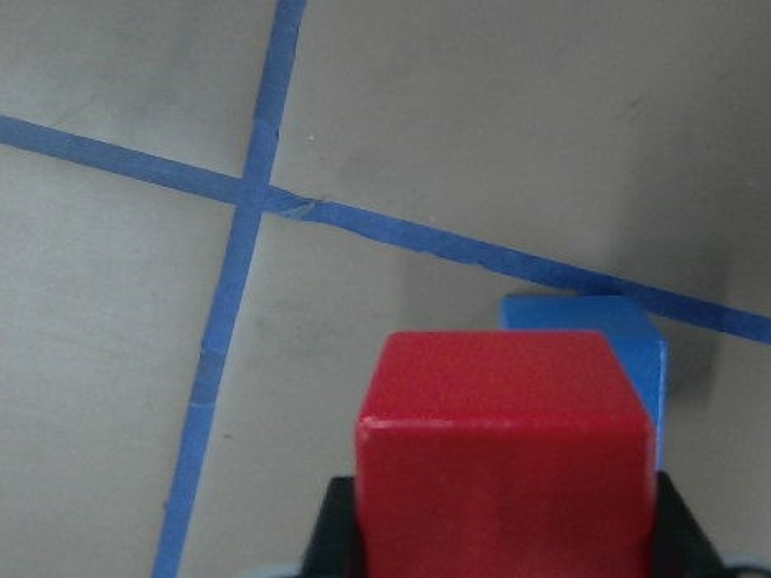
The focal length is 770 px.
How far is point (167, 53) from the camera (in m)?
0.271
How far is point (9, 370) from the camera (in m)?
0.295
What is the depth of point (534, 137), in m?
0.275
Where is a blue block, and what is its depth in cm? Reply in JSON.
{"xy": [636, 339], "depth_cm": 23.9}
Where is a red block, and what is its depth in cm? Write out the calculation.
Location: (507, 445)
Edge pixels: (357, 483), (654, 483)
Size in the image = 654 - 357 = 297 px
Physical size ~ 5.1 cm
Depth = focal length * physical size / size in the image = 770 * 5.1 / 297 = 13.2 cm
